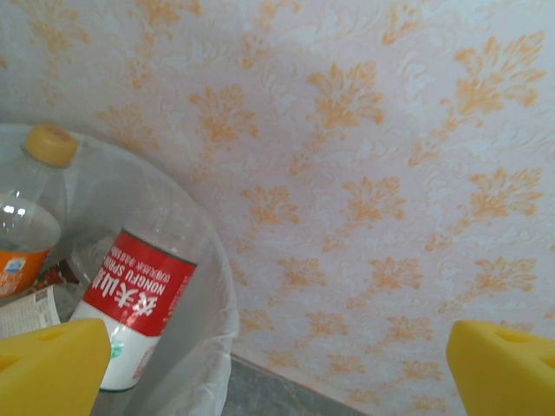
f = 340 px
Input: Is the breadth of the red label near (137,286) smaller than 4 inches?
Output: Yes
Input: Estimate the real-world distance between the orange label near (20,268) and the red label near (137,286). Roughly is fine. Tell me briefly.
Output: They're about 5 inches apart.
